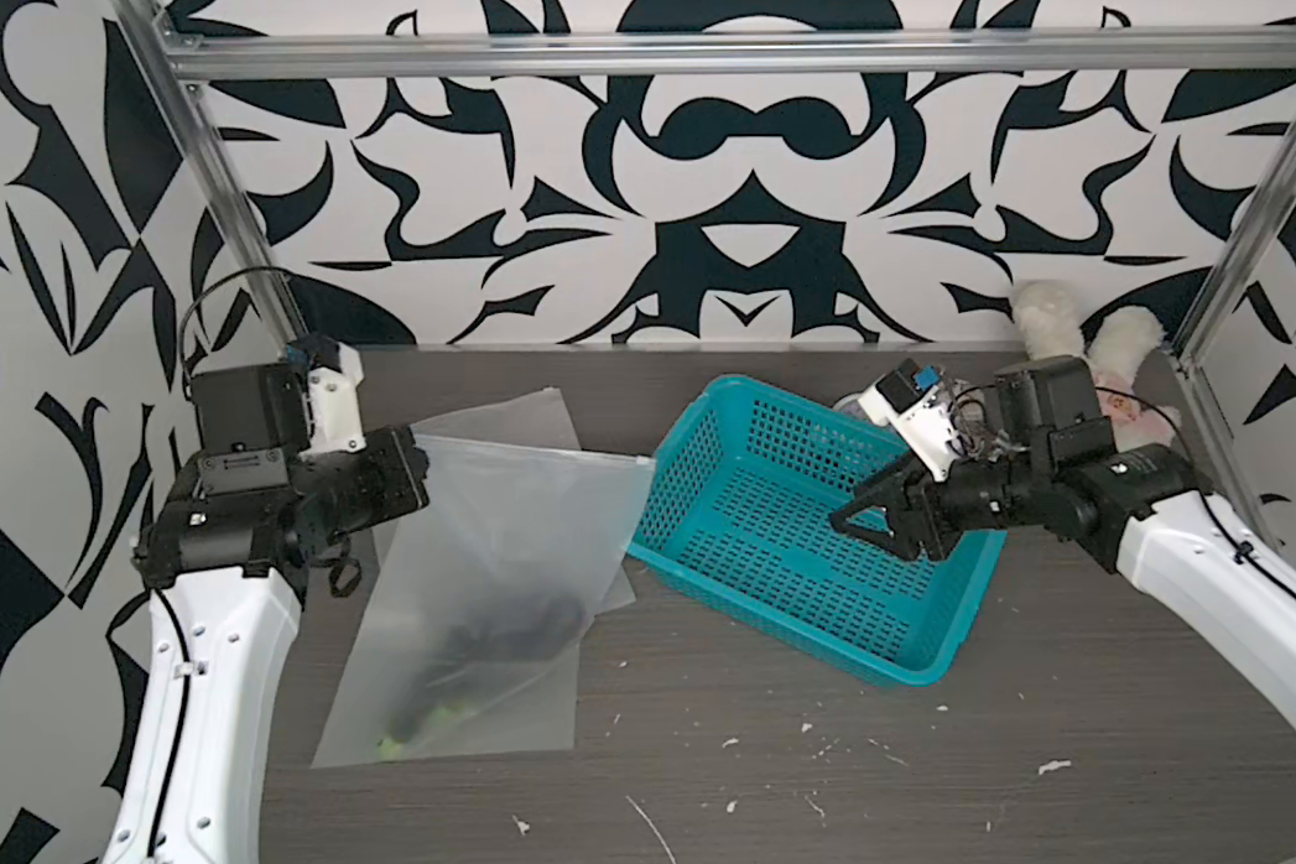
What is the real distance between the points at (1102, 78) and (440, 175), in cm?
72.5
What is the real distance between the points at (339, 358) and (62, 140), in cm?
36.8
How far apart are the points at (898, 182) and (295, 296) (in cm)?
76.0
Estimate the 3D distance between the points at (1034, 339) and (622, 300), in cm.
51.2
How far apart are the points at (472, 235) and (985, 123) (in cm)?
60.4
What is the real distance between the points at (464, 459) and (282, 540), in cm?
27.7
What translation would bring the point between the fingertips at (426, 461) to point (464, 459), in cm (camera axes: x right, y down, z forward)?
2.8, -0.1, 1.6
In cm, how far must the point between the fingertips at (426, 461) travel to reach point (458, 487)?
4.8
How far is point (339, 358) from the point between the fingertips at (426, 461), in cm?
11.9
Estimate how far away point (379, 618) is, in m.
0.802
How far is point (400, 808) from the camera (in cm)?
86.8
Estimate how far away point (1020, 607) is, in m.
0.990
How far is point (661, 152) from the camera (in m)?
1.046
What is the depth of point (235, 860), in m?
0.431
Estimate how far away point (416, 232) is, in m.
1.120
